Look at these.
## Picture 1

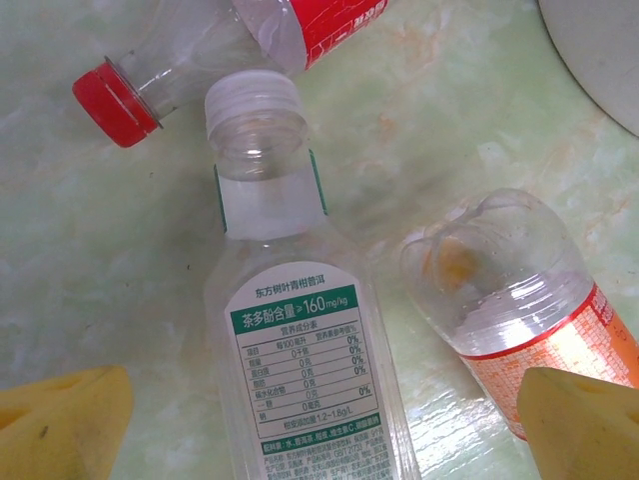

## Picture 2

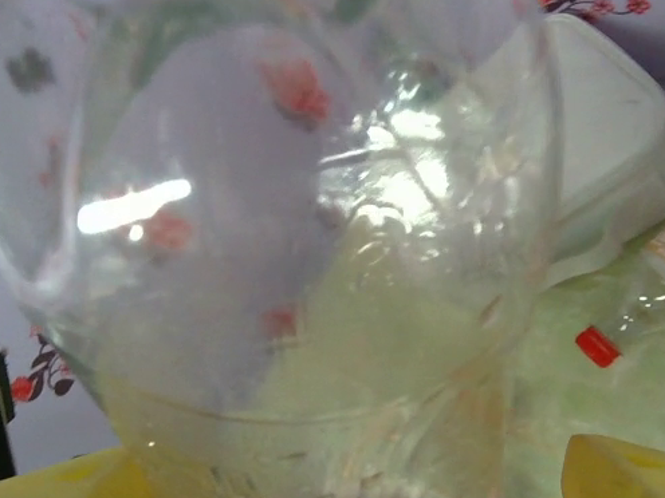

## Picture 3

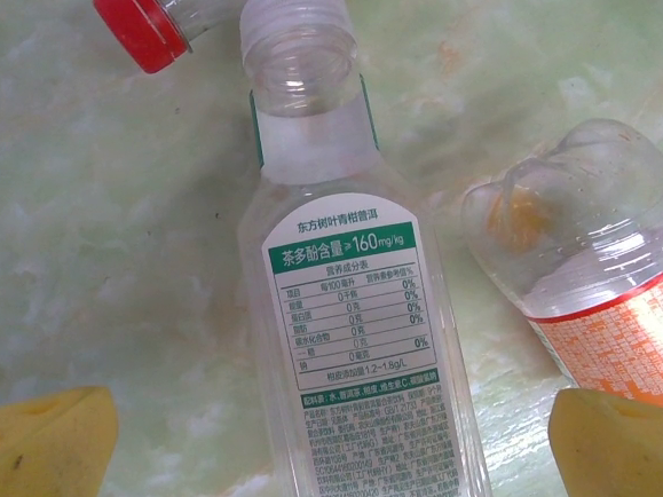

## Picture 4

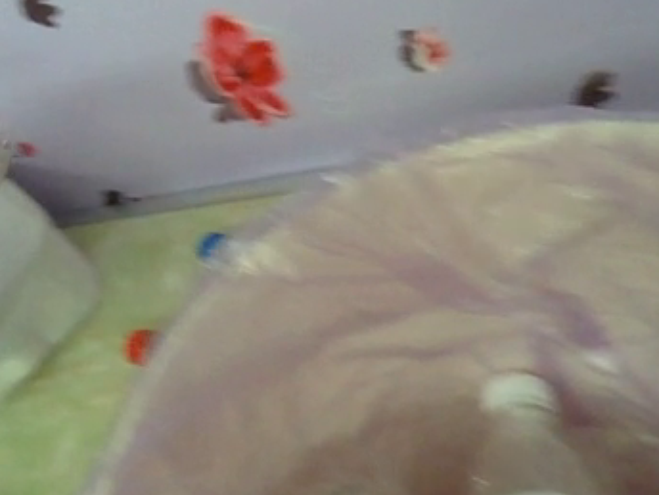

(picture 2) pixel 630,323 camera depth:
0.40 meters
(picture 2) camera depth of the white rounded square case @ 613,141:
0.39 meters
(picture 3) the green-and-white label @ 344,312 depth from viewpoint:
0.12 meters
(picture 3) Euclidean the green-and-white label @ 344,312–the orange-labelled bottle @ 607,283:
0.08 meters
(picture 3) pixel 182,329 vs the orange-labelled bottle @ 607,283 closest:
The orange-labelled bottle @ 607,283
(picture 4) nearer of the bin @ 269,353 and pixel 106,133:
The bin @ 269,353
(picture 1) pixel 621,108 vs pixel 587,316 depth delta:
0.07 meters
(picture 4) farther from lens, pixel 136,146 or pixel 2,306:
Pixel 136,146
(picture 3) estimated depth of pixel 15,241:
0.18 meters
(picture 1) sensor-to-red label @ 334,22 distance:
0.15 meters
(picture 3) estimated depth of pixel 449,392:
0.12 meters
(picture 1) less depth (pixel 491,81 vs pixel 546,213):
Pixel 546,213
